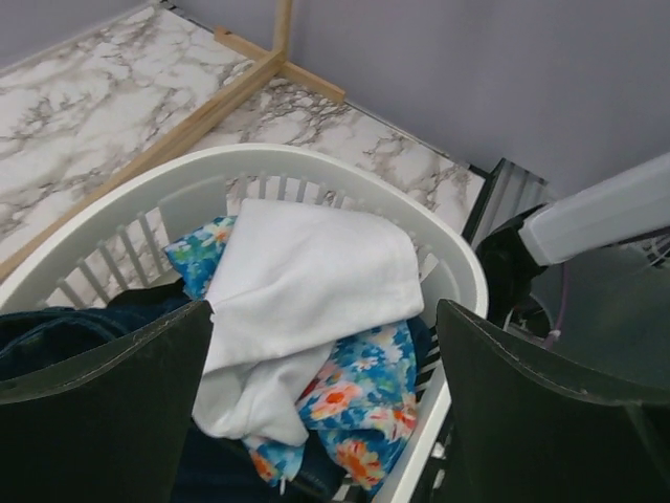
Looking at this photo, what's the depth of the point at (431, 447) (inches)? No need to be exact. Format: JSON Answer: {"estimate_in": 12}
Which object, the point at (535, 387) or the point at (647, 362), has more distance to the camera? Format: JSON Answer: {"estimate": "point at (647, 362)"}
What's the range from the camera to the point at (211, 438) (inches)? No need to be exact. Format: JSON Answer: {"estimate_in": 12}
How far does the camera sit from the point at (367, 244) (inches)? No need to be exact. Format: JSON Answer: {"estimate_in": 14}
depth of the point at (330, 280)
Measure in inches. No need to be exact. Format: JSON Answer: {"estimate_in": 13}
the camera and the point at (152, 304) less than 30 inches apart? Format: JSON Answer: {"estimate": true}
